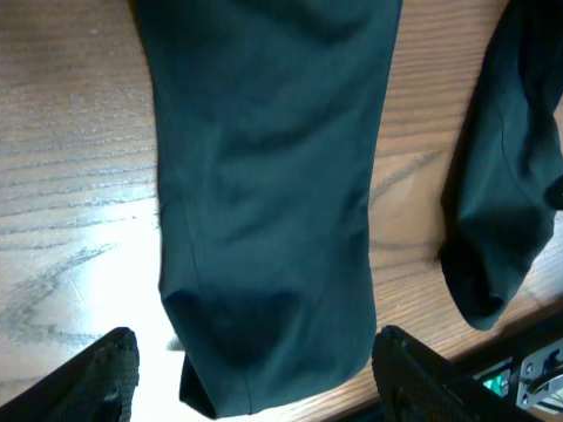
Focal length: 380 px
How far apart sideways are the gripper tips and the small black garment @ (508, 164), and in what direction?
right by 19.1 cm
Checking: how far is the small black garment @ (508, 164) from my camera right now?
28.6 cm
